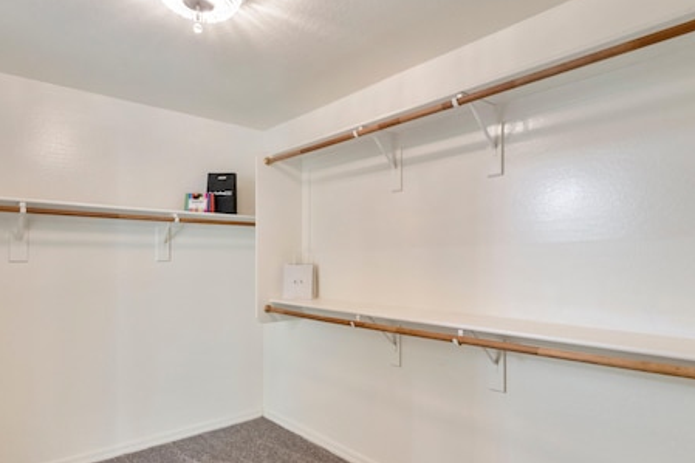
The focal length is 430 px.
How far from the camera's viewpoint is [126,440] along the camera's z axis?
9.59ft

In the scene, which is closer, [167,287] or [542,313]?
[542,313]

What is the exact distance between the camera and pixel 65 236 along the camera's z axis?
9.23 feet

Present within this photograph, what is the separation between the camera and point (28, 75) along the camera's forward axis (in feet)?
8.83

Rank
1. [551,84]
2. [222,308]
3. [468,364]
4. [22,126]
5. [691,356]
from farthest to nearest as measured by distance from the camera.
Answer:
[222,308], [22,126], [468,364], [551,84], [691,356]

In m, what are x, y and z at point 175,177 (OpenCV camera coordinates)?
(-1.21, -0.38, 3.23)

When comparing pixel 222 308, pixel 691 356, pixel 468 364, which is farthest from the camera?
pixel 222 308

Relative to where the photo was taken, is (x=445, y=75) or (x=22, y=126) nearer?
(x=445, y=75)

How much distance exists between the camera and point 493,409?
6.22 ft

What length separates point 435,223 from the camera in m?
2.22

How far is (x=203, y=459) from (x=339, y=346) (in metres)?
1.12

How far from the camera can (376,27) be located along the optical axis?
1981 mm

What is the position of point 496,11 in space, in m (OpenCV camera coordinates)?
(0.64, -0.93, 1.82)

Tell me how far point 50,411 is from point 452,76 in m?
3.02

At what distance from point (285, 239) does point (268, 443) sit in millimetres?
1417

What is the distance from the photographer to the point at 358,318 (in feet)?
7.59

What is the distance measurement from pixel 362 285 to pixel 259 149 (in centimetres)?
164

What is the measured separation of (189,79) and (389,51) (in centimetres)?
121

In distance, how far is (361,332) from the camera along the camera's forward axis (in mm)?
2620

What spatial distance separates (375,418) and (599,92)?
6.77 ft

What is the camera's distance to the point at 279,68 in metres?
2.46

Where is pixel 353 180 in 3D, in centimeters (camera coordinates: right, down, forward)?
(5, -32, 274)

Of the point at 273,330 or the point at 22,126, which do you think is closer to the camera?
the point at 22,126
